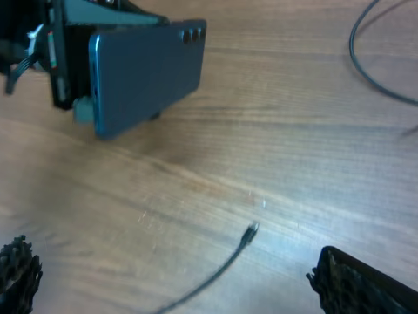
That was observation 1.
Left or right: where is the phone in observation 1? left
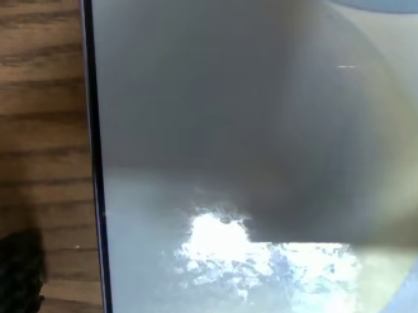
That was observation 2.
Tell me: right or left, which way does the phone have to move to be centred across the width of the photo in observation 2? left
